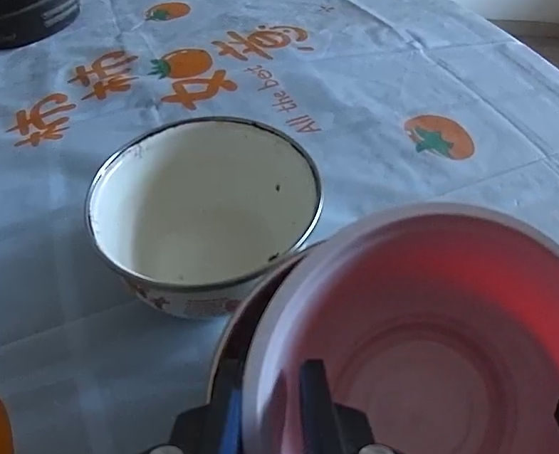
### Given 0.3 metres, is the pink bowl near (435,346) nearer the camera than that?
yes

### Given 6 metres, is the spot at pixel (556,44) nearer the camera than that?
yes

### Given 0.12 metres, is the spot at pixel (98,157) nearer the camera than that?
no

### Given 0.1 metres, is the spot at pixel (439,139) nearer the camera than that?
no

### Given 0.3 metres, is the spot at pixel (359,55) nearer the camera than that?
no

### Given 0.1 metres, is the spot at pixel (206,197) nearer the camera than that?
no

